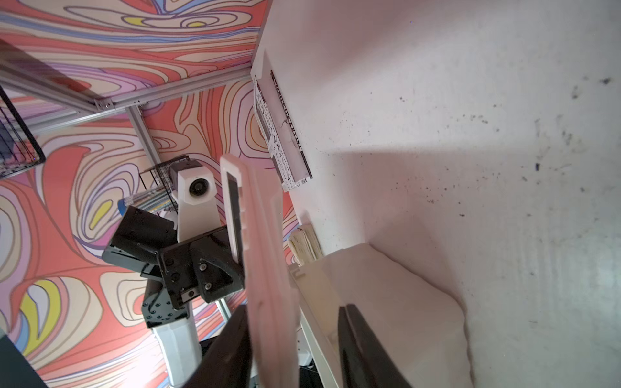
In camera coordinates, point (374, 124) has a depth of 0.248 m.
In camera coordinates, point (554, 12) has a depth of 0.103 m.
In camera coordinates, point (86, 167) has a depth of 0.646 m.
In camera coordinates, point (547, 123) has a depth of 0.118 m.
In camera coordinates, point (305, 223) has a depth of 0.726 m.
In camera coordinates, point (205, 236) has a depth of 0.246 m.
